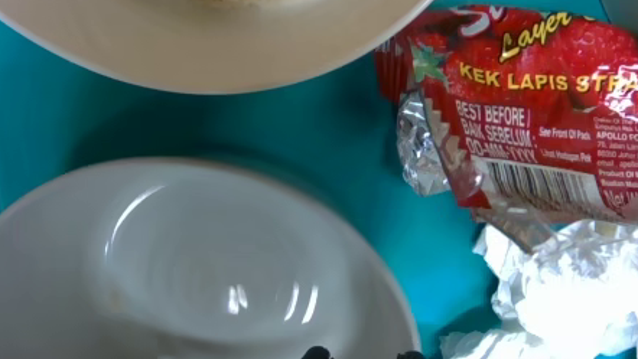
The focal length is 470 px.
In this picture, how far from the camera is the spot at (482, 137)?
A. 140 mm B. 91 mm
B

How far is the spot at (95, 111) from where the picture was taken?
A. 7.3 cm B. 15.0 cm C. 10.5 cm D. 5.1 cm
B

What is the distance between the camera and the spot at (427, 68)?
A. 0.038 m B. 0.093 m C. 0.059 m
B

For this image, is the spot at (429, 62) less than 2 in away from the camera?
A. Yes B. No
B

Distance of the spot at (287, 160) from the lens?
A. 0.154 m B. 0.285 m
A

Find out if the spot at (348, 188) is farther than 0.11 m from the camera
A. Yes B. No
A

